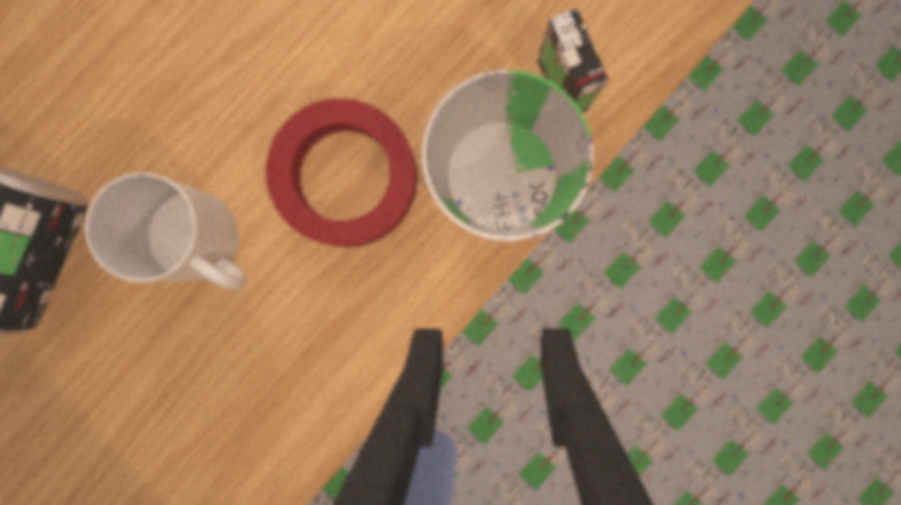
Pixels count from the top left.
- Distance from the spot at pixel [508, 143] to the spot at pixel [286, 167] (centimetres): 17.7 cm
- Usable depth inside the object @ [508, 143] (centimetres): 7.2 cm
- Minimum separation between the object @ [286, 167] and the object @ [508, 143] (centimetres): 1.7 cm
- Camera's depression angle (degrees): 86 deg
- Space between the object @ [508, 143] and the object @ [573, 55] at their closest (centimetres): 0.9 cm
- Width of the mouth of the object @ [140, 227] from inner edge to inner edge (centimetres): 7.2 cm
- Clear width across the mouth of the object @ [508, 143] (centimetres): 11.3 cm
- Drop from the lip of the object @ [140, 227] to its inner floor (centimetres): 6.7 cm
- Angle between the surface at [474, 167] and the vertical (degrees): 90 deg
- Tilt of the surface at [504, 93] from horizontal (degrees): 81 deg
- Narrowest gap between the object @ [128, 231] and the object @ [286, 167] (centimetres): 3.8 cm
